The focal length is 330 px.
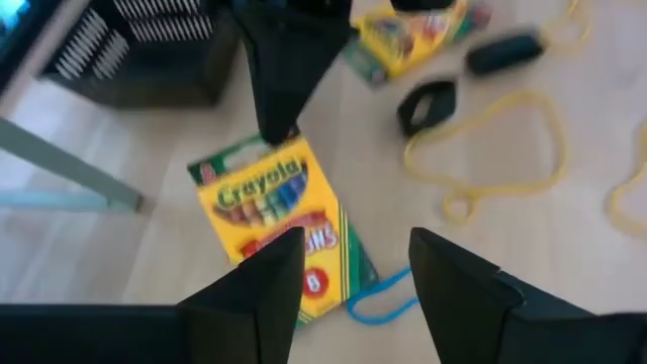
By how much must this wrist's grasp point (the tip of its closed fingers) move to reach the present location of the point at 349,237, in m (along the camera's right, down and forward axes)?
(0.003, 0.012, 0.086)

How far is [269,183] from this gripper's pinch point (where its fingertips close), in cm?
9.4

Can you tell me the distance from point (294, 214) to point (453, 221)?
0.338 feet

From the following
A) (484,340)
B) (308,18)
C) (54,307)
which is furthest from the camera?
(308,18)

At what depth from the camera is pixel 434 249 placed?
0.087m

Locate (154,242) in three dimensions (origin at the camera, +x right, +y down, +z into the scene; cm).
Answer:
(-13.0, 4.3, 24.6)

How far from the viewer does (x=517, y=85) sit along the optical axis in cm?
24.7

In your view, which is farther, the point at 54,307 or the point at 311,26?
the point at 311,26

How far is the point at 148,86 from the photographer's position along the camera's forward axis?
26.6 cm

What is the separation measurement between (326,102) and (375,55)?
59 millimetres

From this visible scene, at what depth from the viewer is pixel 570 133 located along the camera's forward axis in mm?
223

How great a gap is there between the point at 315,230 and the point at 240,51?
21.8 cm

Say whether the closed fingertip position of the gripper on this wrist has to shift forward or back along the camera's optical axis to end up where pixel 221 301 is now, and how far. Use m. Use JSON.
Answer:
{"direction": "back", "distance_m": 0.051}

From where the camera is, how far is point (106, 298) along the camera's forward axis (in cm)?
23.3

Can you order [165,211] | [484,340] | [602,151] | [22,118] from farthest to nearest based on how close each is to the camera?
1. [22,118]
2. [165,211]
3. [602,151]
4. [484,340]

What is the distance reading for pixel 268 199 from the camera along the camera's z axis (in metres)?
0.189

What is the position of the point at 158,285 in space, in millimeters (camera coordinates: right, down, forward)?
(-119, 71, 230)

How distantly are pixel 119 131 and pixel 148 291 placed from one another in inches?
6.30

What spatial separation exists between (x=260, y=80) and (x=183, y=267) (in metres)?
0.145

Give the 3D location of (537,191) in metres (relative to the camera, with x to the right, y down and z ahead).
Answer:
(0.137, 0.004, 0.210)

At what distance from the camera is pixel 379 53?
272 millimetres

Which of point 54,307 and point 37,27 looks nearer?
point 54,307

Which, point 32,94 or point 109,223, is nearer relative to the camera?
point 109,223

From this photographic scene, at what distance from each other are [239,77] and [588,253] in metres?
0.298

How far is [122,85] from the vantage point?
267 millimetres

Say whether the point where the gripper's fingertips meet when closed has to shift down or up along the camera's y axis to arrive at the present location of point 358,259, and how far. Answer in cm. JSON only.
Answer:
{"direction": "down", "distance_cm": 2.5}

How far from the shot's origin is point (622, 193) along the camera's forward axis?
7.88 inches
